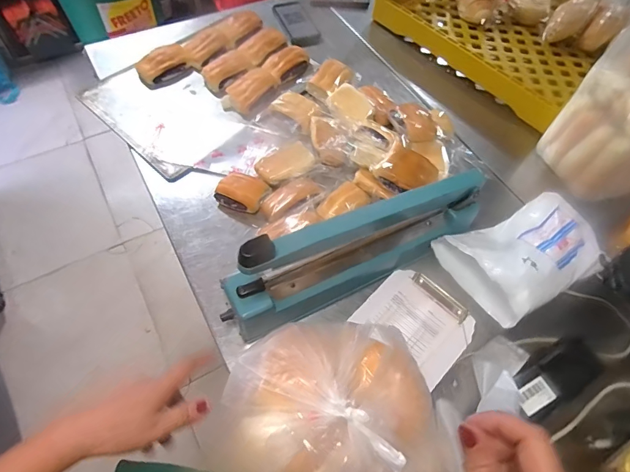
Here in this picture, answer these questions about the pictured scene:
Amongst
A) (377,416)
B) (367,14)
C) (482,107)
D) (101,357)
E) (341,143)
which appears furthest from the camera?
(101,357)

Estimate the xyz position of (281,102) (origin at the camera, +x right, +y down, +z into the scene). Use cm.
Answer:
(-6.8, -27.5, 80.2)

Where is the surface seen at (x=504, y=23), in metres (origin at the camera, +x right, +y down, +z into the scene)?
(0.484, -0.542, 0.995)

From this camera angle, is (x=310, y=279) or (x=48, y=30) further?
(x=48, y=30)

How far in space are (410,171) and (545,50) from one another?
1.942ft

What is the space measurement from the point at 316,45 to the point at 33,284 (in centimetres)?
119.6

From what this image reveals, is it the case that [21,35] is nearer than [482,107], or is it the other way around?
[482,107]

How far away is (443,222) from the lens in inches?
24.40

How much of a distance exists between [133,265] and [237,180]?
88.4 centimetres

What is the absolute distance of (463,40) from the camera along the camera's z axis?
38.19 inches

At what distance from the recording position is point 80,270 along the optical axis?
4.466ft

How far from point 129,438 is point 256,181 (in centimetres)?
46.2

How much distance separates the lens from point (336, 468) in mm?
336

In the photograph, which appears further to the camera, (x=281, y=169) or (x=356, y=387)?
(x=281, y=169)

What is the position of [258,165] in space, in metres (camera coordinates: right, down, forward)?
(-0.103, -0.129, 0.713)

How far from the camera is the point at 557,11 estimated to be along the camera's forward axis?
0.93 m

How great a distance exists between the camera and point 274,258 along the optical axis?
45.1 cm

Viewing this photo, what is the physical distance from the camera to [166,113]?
31.53 inches

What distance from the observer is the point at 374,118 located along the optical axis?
802mm

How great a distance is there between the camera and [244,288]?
1.721ft

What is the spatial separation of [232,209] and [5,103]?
5.499 feet

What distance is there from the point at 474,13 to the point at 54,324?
157.9 centimetres

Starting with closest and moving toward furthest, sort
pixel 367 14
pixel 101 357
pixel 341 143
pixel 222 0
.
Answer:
pixel 341 143 → pixel 367 14 → pixel 101 357 → pixel 222 0
